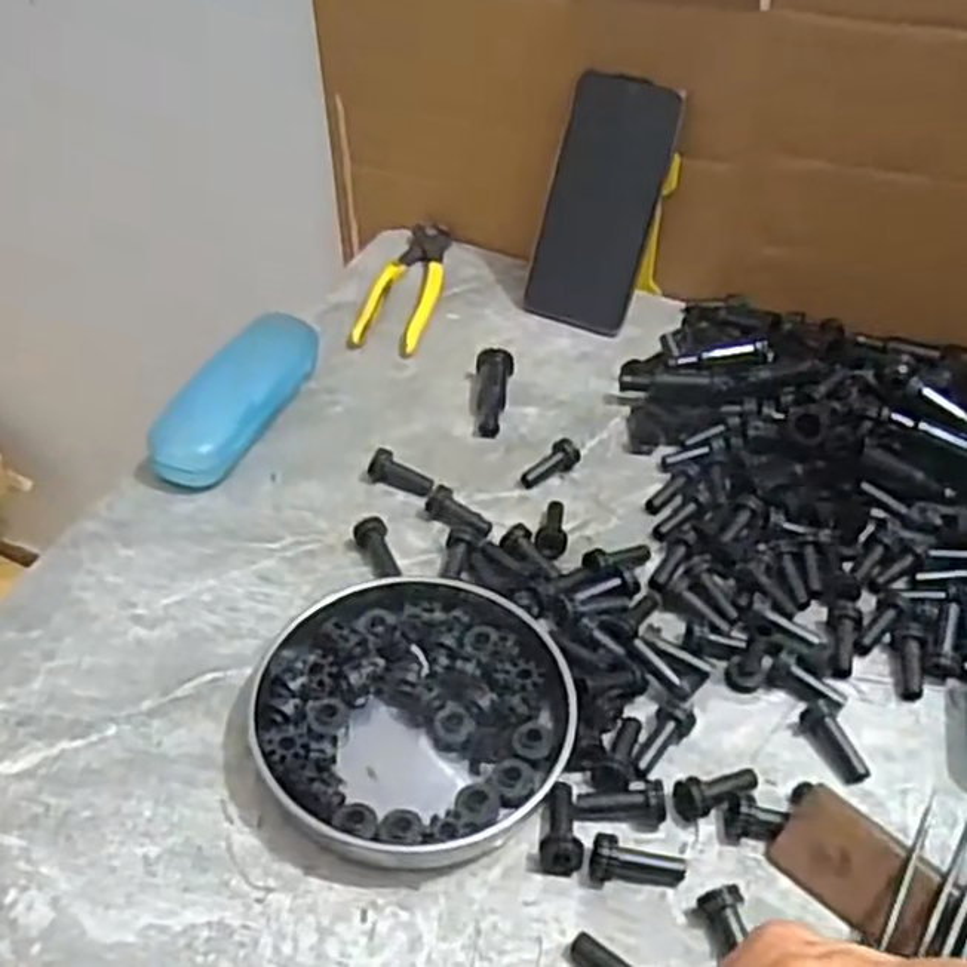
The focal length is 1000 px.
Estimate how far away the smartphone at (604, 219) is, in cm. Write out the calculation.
Edges: (637, 77), (572, 327)
Actual size across the view ≈ 17.7 cm
Size in the image = √((637 − 572)² + (327 − 77)²) = 258 px
Distance = focal length × actual size ÷ size in the image = 1000 × 17.7 ÷ 258 = 68.6 cm
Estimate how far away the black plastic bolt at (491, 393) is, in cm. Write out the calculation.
Edges: (497, 348), (485, 438)
Actual size across the view ≈ 5.8 cm
Size in the image = √((497 − 485)² + (438 − 348)²) = 91 px
Distance = focal length × actual size ÷ size in the image = 1000 × 5.8 ÷ 91 = 63.7 cm
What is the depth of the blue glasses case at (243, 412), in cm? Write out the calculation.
Edges: (300, 318), (162, 481)
Actual size across the view ≈ 12.7 cm
Size in the image = √((300 − 162)² + (481 − 318)²) = 214 px
Distance = focal length × actual size ÷ size in the image = 1000 × 12.7 ÷ 214 = 59.3 cm
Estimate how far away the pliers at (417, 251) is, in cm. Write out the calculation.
Edges: (416, 225), (360, 346)
Actual size across the view ≈ 9.6 cm
Size in the image = √((416 − 360)² + (346 − 225)²) = 133 px
Distance = focal length × actual size ÷ size in the image = 1000 × 9.6 ÷ 133 = 72.2 cm
